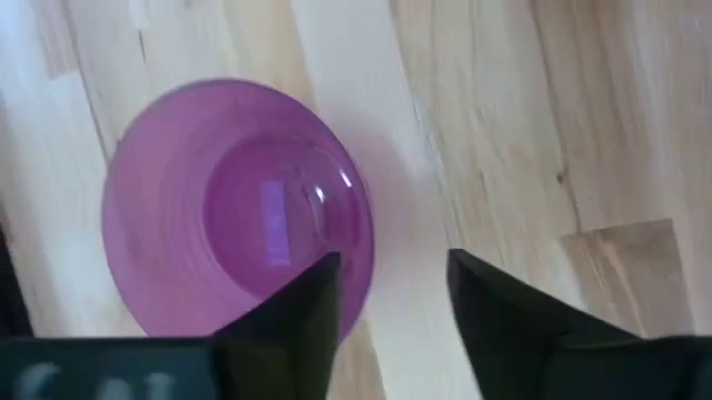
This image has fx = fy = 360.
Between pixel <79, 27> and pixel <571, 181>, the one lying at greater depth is pixel <79, 27>.
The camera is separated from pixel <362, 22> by 15.9 cm.
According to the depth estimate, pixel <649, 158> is 13.6 cm from the camera.
